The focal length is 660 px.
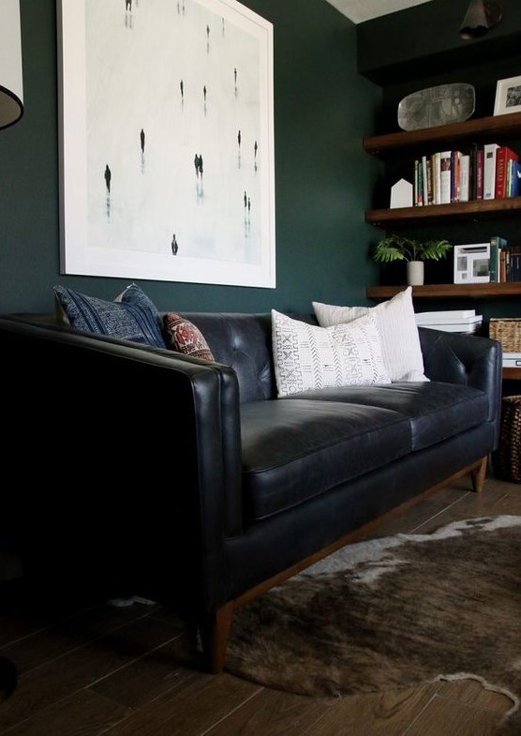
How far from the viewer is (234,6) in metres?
3.12

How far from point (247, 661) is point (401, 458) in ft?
3.09

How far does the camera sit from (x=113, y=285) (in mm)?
2564

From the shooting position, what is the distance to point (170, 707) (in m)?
1.32

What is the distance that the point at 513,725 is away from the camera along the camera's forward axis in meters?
1.23

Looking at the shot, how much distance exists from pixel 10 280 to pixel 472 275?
282 cm

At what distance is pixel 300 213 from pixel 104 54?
151cm

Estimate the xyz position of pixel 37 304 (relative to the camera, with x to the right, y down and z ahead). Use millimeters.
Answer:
(-771, -220, 2275)

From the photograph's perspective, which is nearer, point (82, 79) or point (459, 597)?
point (459, 597)

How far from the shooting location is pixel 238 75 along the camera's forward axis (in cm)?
318

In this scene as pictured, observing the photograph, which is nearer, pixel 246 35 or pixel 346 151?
pixel 246 35

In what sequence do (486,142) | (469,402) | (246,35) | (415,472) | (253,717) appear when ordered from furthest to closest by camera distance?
1. (486,142)
2. (246,35)
3. (469,402)
4. (415,472)
5. (253,717)

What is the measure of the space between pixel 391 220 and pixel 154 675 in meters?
3.44

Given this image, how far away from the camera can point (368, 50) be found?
414cm

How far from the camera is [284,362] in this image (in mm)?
2654

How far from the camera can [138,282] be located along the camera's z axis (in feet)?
8.78

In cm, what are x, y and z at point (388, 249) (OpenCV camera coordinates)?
(81, -74, 416)

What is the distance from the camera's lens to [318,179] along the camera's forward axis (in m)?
3.85

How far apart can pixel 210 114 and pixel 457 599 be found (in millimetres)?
2286

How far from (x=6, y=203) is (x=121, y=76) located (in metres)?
0.76

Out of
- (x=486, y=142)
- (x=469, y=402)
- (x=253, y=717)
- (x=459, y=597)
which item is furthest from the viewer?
(x=486, y=142)

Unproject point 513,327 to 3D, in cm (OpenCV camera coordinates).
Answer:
(144, -23, 377)

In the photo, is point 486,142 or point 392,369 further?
point 486,142
